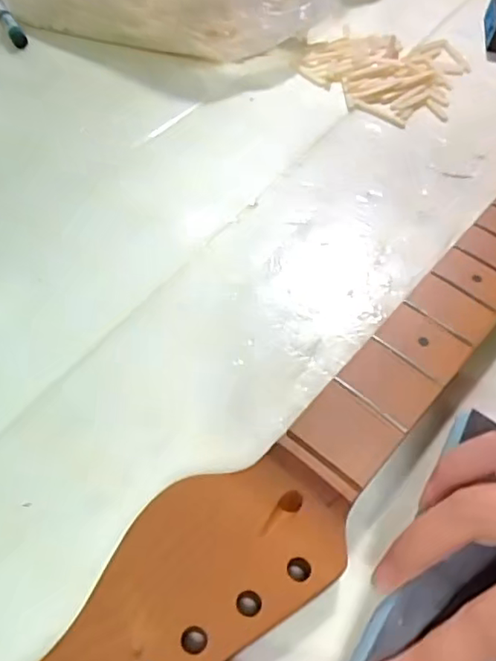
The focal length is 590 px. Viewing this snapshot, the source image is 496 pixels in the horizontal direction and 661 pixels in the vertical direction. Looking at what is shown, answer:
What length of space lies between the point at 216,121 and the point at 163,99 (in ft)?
0.159

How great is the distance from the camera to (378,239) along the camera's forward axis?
1.258ft

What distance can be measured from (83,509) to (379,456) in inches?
5.27

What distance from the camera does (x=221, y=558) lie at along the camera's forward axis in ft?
0.821

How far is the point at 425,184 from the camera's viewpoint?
1.380 feet

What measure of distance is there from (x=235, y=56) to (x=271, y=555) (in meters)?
0.404

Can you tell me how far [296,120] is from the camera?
0.455 m

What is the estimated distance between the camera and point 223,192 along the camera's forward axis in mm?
399

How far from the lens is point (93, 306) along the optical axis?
0.342 meters

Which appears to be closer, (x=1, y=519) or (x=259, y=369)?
(x=1, y=519)

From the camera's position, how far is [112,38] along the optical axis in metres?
0.485

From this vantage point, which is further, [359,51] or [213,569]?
[359,51]

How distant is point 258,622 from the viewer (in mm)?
235

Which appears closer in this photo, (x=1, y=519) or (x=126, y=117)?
(x=1, y=519)

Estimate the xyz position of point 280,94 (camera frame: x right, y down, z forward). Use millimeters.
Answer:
(27, -192, 474)

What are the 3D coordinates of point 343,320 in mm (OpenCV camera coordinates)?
(55, -6, 342)

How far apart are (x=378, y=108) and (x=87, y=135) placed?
22.9cm

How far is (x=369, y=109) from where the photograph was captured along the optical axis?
468 millimetres

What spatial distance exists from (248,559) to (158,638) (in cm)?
4.5

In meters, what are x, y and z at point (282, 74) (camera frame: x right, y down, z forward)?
(0.029, -0.217, 0.494)

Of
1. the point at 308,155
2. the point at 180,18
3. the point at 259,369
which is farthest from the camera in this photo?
the point at 180,18

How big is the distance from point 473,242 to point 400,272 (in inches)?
1.83

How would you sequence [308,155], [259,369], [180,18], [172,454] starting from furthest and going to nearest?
[180,18] > [308,155] > [259,369] > [172,454]
